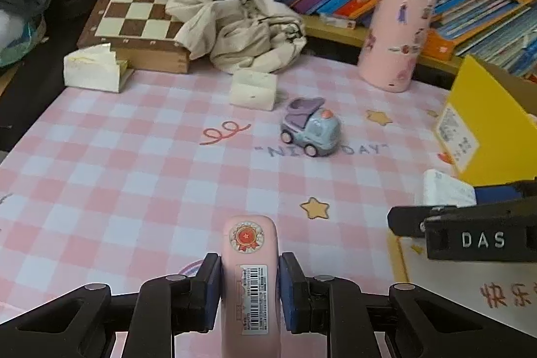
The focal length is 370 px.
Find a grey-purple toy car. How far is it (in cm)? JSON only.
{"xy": [308, 127], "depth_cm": 36.2}
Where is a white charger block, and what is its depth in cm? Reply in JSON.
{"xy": [253, 88], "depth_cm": 41.0}
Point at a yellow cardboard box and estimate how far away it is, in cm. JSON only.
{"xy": [487, 131], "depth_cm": 34.2}
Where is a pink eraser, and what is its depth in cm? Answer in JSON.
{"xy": [251, 312], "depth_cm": 12.7}
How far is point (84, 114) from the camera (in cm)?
37.4
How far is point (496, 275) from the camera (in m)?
0.285
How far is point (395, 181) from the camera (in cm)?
36.6
